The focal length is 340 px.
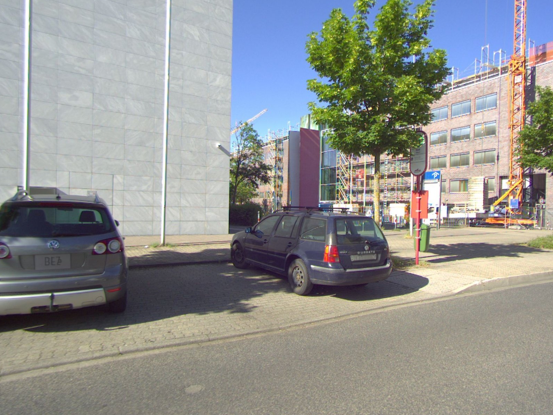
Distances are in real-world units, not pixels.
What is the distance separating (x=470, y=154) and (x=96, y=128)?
42.5 metres

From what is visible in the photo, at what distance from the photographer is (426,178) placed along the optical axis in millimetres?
26741

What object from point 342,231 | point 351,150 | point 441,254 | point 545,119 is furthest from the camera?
point 545,119

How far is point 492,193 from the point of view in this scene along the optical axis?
40.0 meters

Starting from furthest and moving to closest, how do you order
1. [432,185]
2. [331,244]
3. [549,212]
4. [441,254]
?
[549,212]
[432,185]
[441,254]
[331,244]

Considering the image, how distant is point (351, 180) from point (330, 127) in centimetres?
5236

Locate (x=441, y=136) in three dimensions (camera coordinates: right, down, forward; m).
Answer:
(22.05, -9.13, 46.11)

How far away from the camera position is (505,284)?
7224 mm

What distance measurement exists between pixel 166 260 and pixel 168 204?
6922 millimetres

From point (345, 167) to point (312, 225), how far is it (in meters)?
56.6

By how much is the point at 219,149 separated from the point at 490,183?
37.1 metres

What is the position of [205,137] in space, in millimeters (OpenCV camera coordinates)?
(-3217, -3031, 15574)

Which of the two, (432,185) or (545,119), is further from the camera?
(432,185)

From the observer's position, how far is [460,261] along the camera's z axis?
30.7 feet

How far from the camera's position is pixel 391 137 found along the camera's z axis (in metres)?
8.41

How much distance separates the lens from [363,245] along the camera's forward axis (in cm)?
591

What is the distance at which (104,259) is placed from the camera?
4.38m

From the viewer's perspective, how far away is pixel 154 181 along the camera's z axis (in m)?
14.5

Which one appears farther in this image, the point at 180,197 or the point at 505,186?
the point at 505,186

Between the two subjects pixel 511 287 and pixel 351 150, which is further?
pixel 351 150

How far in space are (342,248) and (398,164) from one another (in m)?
49.9

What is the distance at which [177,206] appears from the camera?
590 inches

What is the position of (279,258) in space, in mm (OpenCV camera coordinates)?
(51, 954, 6692)
